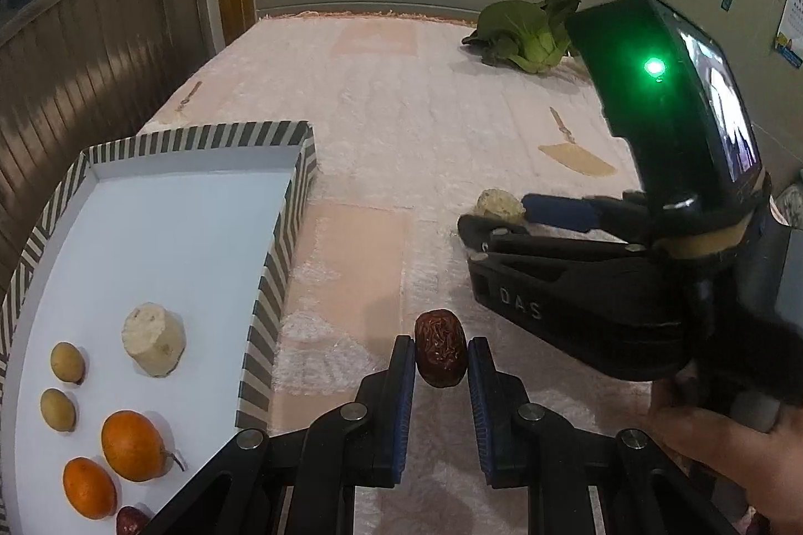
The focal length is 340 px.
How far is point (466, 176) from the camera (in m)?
0.228
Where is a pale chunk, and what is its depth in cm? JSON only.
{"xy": [154, 339], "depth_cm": 11.4}
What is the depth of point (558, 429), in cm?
6.8
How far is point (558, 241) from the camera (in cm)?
12.3
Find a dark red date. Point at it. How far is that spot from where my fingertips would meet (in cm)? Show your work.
Where the fingertips would meet: at (438, 357), depth ≈ 13.1 cm
Dark red date: at (441, 348), depth ≈ 11.0 cm
Forward = object depth − fingertip depth = 11.0 − 13.1 = -2.1 cm
Right of the fingertips ≈ 0.1 cm
Down from the fingertips ≈ -0.8 cm
Straight-line distance = √(forward² + right² + down²) = √((-2.1)² + 0.1² + (-0.8)²) = 2.2 cm
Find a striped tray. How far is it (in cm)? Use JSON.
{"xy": [275, 261], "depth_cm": 13.8}
